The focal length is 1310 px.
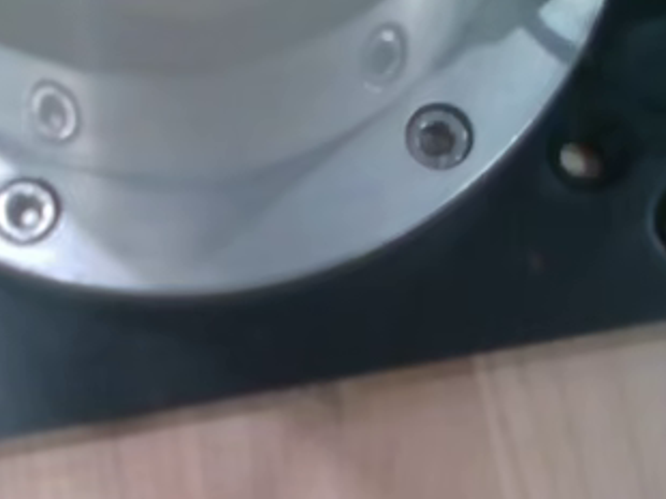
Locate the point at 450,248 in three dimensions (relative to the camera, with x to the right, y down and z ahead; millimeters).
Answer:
(15, 0, 168)

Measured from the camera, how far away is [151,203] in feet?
0.46

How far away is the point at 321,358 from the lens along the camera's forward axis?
0.16 m

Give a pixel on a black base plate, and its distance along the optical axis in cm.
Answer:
(218,338), 16.1 cm

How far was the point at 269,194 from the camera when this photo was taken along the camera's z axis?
141mm

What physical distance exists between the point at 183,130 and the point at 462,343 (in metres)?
0.07

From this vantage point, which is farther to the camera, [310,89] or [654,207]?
[654,207]

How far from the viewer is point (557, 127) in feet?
0.56

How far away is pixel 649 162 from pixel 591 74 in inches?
0.81

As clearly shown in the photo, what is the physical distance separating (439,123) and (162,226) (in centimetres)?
3.3

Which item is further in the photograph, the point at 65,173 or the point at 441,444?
the point at 441,444

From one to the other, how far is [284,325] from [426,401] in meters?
0.03

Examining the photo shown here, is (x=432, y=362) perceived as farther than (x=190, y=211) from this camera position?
Yes

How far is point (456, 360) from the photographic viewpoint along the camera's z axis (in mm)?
182

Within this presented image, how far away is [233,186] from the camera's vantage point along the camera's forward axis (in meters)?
0.14

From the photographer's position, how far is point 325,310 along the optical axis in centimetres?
16.2

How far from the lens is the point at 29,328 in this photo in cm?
16.6

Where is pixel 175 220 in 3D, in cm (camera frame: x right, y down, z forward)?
(-1.8, -0.3, 14.7)
